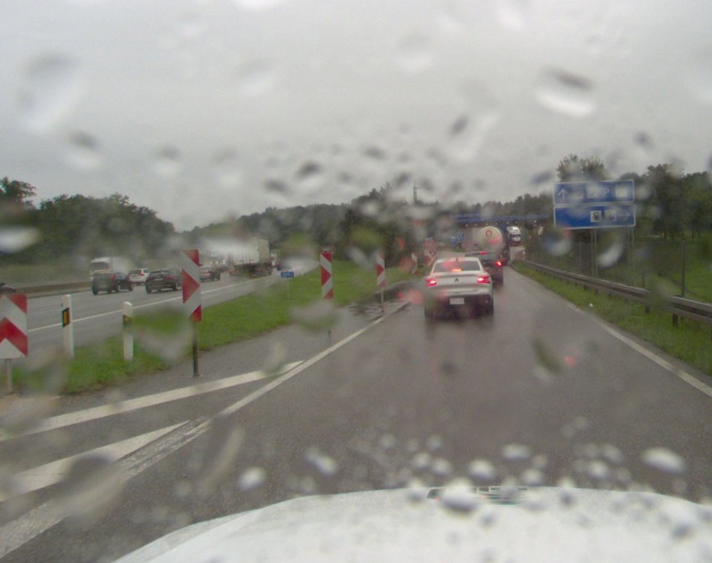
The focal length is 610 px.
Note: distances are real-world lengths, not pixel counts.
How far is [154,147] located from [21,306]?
248cm

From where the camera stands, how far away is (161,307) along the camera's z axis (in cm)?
901

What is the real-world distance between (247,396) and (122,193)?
3.35m

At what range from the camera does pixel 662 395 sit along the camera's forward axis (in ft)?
19.7

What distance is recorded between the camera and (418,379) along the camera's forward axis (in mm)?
7827

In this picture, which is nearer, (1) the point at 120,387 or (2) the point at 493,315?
(1) the point at 120,387

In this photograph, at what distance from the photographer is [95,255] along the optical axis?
859 cm

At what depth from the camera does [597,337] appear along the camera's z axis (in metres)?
10.3

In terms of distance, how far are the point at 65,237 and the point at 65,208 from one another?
366 mm

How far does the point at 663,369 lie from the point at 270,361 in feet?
18.7

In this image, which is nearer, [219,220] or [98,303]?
[98,303]

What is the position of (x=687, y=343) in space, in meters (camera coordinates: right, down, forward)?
(5.05, 0.95, 8.60)

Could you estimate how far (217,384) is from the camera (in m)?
8.38

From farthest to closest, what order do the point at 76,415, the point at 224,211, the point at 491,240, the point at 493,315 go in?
the point at 491,240, the point at 493,315, the point at 224,211, the point at 76,415

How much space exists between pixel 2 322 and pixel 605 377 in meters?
7.19

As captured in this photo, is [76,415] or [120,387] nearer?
[76,415]

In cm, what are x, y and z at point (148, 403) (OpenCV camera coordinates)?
(-223, 135, 756)

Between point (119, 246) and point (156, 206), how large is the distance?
695mm

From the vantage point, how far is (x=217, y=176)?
9094 millimetres

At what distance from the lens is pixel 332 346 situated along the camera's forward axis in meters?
11.3

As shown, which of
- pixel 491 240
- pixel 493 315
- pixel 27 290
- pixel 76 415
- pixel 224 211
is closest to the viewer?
pixel 76 415

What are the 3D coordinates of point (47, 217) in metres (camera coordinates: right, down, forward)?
(-3.63, -0.79, 8.28)

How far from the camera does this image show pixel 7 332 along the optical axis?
8.19 metres
